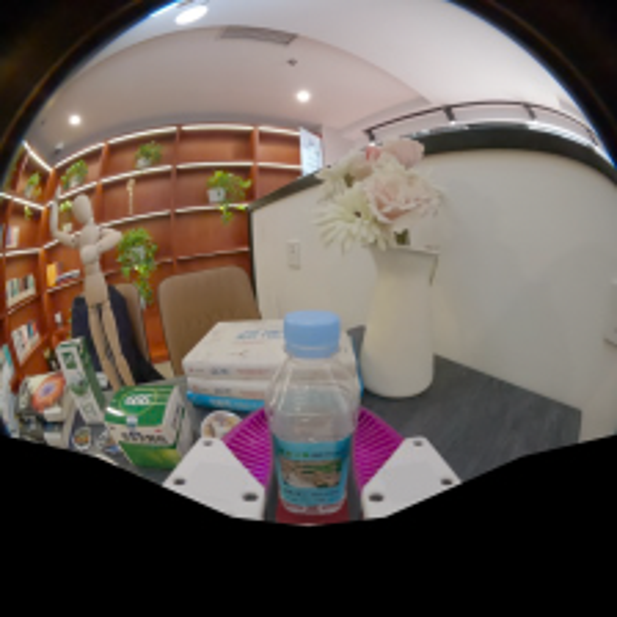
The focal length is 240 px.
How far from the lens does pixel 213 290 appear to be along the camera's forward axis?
877 mm

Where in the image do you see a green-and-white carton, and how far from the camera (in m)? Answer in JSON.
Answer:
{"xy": [144, 414], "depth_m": 0.178}

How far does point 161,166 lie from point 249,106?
0.976 m

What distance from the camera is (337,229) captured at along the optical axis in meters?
0.246

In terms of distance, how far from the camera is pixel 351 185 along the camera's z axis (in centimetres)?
32.6

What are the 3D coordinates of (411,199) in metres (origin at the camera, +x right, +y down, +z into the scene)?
(0.102, -0.108, 0.210)

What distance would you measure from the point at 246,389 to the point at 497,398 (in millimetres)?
366

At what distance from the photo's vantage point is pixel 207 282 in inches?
34.15

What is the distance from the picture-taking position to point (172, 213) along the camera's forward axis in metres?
1.729

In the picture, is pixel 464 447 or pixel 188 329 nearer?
pixel 464 447

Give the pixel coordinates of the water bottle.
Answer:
[312, 414]

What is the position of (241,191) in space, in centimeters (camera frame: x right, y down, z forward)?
(-60.5, -101.4, 187.7)

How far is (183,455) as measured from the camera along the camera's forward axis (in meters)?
0.194

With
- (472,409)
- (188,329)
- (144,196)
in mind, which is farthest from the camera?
(144,196)

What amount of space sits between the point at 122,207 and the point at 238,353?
219.9 cm

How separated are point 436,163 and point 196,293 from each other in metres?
0.856

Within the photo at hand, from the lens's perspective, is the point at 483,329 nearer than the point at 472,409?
No

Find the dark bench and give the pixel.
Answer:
[510, 414]

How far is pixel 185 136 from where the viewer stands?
5.262 ft

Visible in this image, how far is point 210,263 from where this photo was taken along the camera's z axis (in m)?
2.079
